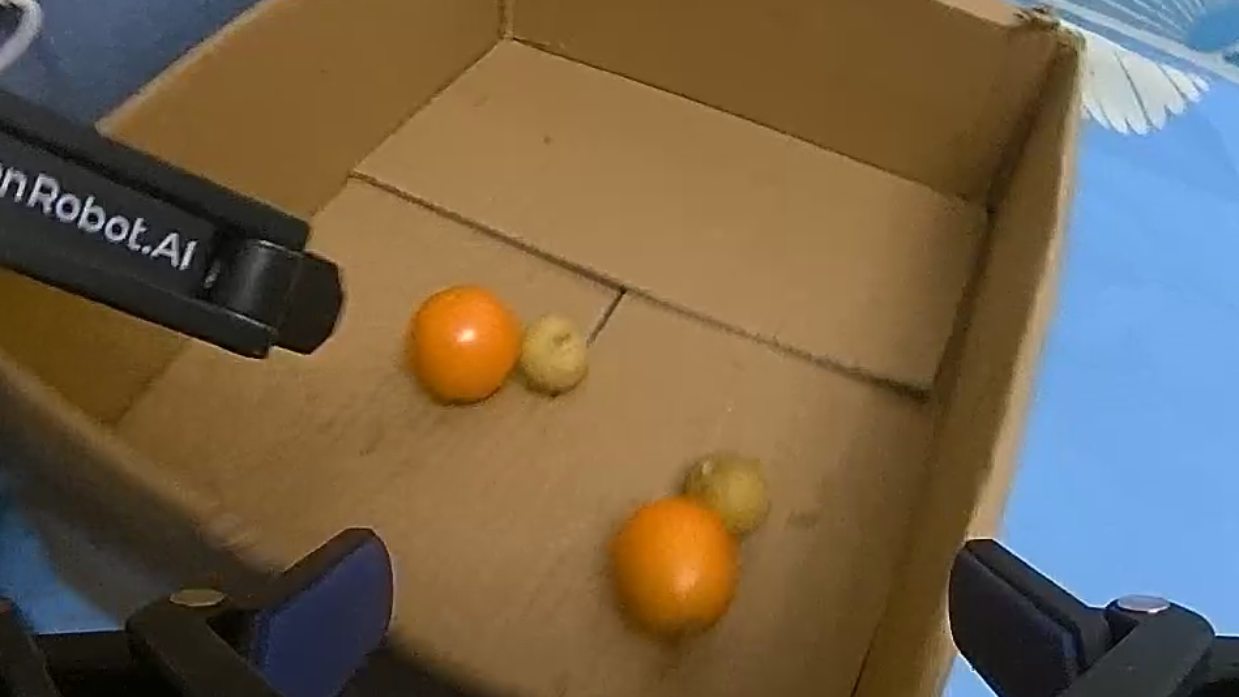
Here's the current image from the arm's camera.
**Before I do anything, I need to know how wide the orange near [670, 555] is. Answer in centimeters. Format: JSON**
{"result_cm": 3.6}

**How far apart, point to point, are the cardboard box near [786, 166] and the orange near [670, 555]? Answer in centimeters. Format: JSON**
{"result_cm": 22.4}

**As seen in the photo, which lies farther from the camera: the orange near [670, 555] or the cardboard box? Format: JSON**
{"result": "cardboard box"}

